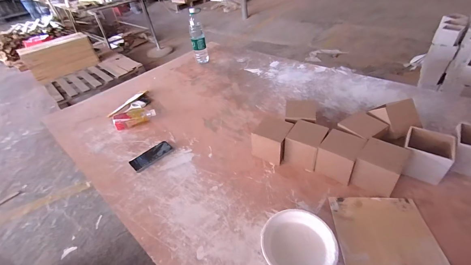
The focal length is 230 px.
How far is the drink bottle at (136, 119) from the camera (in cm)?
106.2
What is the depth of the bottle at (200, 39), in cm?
145.9
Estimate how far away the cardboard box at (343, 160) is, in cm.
73.7
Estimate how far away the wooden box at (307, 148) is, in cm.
79.5
